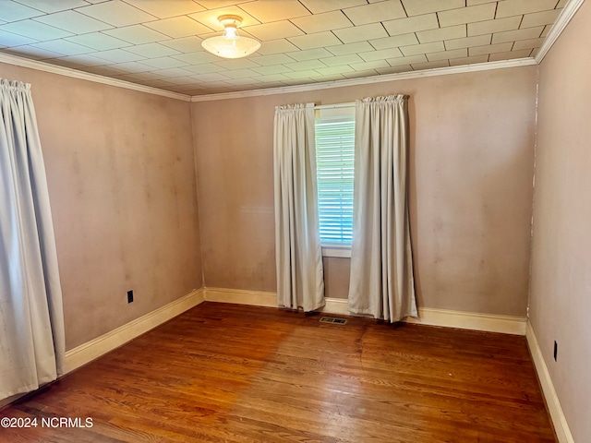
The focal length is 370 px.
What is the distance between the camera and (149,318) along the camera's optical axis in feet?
12.5

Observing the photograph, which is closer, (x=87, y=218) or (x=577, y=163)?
(x=577, y=163)

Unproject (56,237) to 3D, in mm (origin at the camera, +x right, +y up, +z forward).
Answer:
(-1865, -126, 2902)

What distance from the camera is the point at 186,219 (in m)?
4.34

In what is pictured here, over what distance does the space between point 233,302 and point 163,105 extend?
2388mm

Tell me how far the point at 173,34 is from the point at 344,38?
1.08 meters

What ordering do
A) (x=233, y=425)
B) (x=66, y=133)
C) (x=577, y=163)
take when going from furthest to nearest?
(x=66, y=133) > (x=233, y=425) > (x=577, y=163)

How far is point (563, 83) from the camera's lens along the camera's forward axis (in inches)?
89.0

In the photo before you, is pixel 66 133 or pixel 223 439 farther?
pixel 66 133

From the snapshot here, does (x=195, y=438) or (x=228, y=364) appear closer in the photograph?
(x=195, y=438)

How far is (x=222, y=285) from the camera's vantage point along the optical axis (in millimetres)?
4582

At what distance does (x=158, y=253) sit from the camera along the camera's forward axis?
3920mm

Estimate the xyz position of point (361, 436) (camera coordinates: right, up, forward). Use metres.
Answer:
(0.39, -1.27, 2.20)

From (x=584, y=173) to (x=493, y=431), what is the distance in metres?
1.54

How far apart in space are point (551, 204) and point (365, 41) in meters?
1.67

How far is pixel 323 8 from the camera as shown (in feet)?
6.39

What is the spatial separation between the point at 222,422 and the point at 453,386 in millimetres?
1632

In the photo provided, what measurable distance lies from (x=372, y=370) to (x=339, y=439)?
84 centimetres

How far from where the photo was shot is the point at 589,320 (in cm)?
167

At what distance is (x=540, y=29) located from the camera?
2.37 metres

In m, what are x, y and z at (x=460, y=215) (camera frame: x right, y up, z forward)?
(1.54, 0.06, 3.48)

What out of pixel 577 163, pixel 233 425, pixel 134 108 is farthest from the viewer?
pixel 134 108

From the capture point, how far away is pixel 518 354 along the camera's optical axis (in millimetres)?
3059
